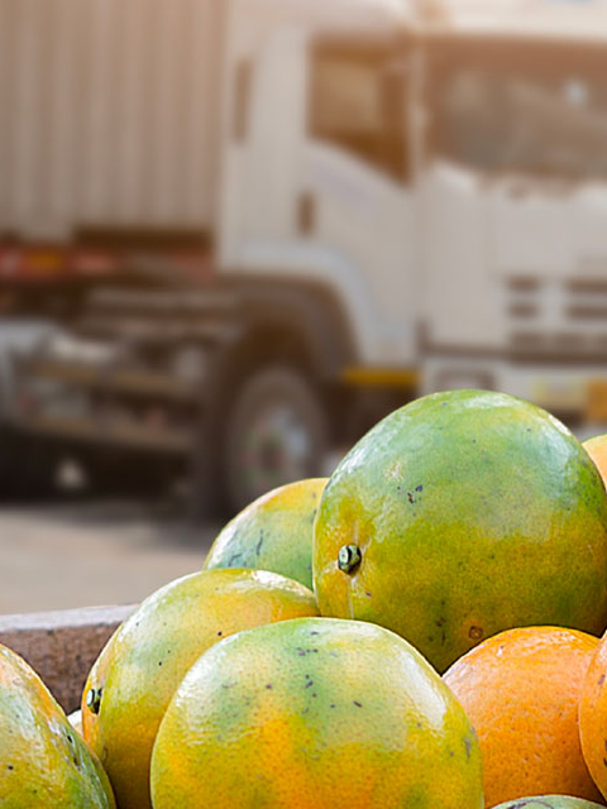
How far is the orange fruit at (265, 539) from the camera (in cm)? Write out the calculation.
Edges: (327, 478), (310, 588)
Actual size ≈ 12.6 cm
Apparent size = √((327 − 310)² + (588 − 478)²) = 111 px
Focal length ≈ 2320 px
Depth = focal length × actual size ÷ apparent size = 2320 × 12.6 ÷ 111 = 263.4 cm
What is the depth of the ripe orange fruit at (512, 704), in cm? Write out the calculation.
Edges: (521, 627), (521, 798)
Actual size ≈ 14.5 cm
Apparent size = 798 − 627 = 171 px
Depth = focal length × actual size ÷ apparent size = 2320 × 14.5 ÷ 171 = 196.7 cm
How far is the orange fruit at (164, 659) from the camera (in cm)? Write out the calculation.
Edges: (305, 585), (115, 804)
Actual size ≈ 26.2 cm
Apparent size = √((305 − 115)² + (804 − 585)²) = 290 px
Depth = focal length × actual size ÷ apparent size = 2320 × 26.2 ÷ 290 = 209.6 cm
